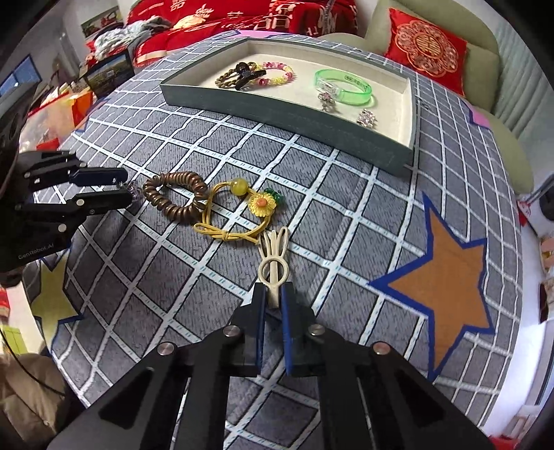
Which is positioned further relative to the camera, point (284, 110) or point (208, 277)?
point (284, 110)

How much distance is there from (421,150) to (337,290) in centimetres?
18.8

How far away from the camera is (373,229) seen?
143mm

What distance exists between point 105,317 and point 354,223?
0.205 meters

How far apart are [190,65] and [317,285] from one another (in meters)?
0.315

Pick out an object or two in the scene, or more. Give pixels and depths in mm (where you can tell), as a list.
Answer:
- cream hair clip (274, 265): 133 mm
- yellow flower hair tie (239, 216)

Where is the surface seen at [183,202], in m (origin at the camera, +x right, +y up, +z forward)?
(-0.069, 0.027, 0.157)

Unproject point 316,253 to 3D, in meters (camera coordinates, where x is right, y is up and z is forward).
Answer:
(0.030, -0.011, 0.137)

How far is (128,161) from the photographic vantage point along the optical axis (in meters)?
0.182

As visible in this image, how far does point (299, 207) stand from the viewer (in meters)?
0.151

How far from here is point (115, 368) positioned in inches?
4.16

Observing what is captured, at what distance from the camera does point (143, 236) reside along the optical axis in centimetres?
14.6

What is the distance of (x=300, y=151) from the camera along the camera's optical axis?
173 mm

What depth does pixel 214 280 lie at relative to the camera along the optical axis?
13.3 cm

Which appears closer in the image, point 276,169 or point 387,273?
point 387,273

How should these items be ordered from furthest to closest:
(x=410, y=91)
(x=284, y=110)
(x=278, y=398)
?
(x=410, y=91) → (x=284, y=110) → (x=278, y=398)

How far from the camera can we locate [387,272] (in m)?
0.131

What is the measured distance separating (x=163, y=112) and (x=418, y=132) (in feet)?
1.047
